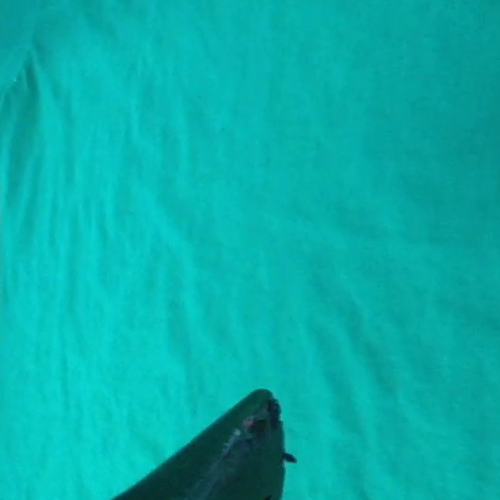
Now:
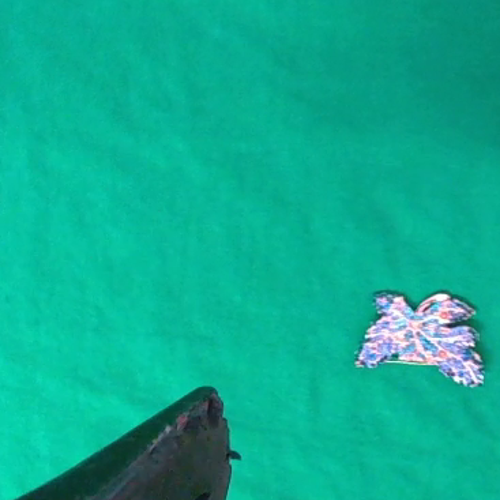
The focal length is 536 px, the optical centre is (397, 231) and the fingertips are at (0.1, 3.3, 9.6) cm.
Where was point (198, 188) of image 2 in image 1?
[411, 8]
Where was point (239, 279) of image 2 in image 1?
[447, 87]
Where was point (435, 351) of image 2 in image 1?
out of view
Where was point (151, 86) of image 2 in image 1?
out of view
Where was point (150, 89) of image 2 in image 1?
out of view
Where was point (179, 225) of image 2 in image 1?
[392, 47]
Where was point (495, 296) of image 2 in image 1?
out of view
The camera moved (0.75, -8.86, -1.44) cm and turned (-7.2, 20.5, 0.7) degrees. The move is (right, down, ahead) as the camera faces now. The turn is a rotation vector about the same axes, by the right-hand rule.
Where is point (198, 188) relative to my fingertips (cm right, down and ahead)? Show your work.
Match in image 1: (411, 8)
Lens distortion: small
With the camera's turn undone = (411, 8) rotated by (7.2, -20.5, -0.7) degrees = (203, -92)
Parallax in y = -92 - 188 = -280 px
Pixels from centre = -92 - 231 = -323 px
Depth = (focal length * move down - pixels from centre * move ahead) / parallax = (536 * (-8.86) - (-323) * (-1.44)) / (-280) = (-4748.96 - 465.12) / (-280) = -5214.08 / (-280) = 18.6 cm
Right of the camera = (x - centre x) * depth / focal length = (198 - 397) * 18.6 / 536 = -6.9 cm
Down from the camera = (y - centre y) * depth / focal length = (188 - 231) * 18.6 / 536 = -1.5 cm
Offset = (right, down, depth) - fingertips = (-6.9, -1.5, 18.6) - (0.1, 3.3, 9.6) = (-7.0, -4.8, 9.0) cm
Between the fingers? no
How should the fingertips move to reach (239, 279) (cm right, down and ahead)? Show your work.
Match in image 1: (447, 87)
Lens distortion: small
With the camera's turn undone = (447, 87) rotated by (7.2, -20.5, -0.7) degrees = (247, 6)
Parallax in y = 6 - 279 = -273 px
Pixels from centre = 6 - 231 = -225 px
Depth = (focal length * move down - pixels from centre * move ahead) / parallax = (536 * (-8.86) - (-225) * (-1.44)) / (-273) = (-4748.96 - 324) / (-273) = -5072.96 / (-273) = 18.6 cm
Right of the camera = (x - centre x) * depth / focal length = (239 - 397) * 18.6 / 536 = -5.5 cm
Down from the camera = (y - centre y) * depth / focal length = (279 - 231) * 18.6 / 536 = 1.7 cm
Offset = (right, down, depth) - fingertips = (-5.5, 1.7, 18.6) - (0.1, 3.3, 9.6) = (-5.6, -1.6, 9.0) cm
Between the fingers? no
